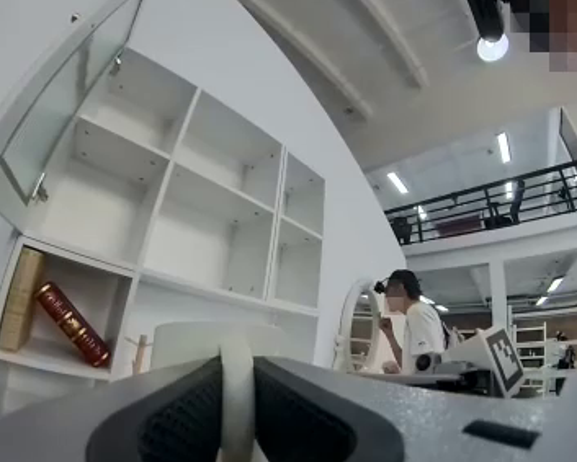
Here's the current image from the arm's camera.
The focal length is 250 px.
Query: What's the range from the camera to the point at (x=2, y=250)? Report lengths in mm. No need to be exact. Don't use digits.
Result: two hundred eighty-six millimetres
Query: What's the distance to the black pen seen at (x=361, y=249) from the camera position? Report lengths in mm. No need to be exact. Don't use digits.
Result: not in frame
Query: How far into the scene is the shelf seen at (x=195, y=209), counting from the camera? Report lengths in mm. No need to be exact. Don't use digits.
Result: eight hundred eighty-six millimetres
